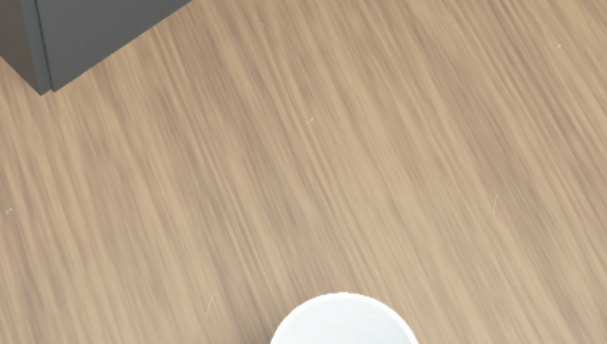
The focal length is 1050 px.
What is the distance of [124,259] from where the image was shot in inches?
26.00

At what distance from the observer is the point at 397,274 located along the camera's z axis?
2.213ft

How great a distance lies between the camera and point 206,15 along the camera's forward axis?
0.752m

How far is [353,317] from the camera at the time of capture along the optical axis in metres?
0.570

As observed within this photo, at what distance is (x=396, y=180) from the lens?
70.6 cm

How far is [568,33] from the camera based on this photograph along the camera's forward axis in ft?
2.559

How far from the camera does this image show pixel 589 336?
0.668 meters

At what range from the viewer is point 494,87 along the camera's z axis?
750mm
